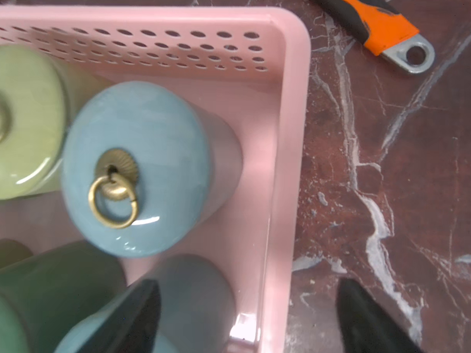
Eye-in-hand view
Question: What is the fingertip distance to the tea canister seen at [19, 94] in millimetres? Just the number.
Answer: 140

Question: What's the approach distance from the fingertips to the blue canister seen at [153, 157] in millimetres? Just the number.
Answer: 39

Question: I want to know the distance between the gripper fingertips and the basket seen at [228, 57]. (in millimetres) Just the number.
Answer: 126

